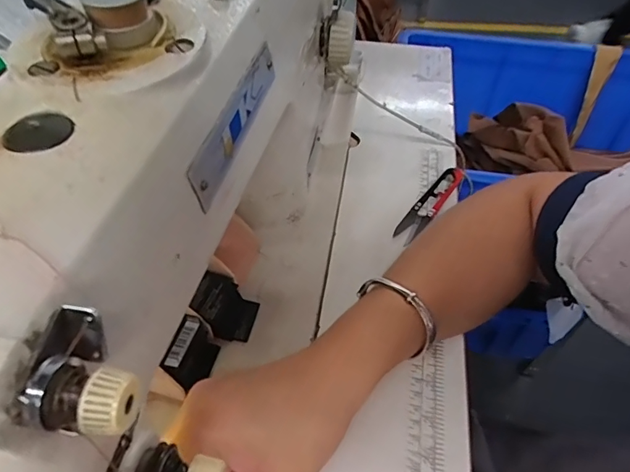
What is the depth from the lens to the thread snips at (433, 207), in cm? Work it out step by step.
Edge pixels: (458, 168), (395, 237)
Actual size across the view ≈ 8.9 cm
Size in pixels = √((458 - 395)² + (237 - 168)²) = 93 px
Focal length ≈ 460 px
Depth = focal length × actual size / size in pixels = 460 × 8.9 / 93 = 44.0 cm
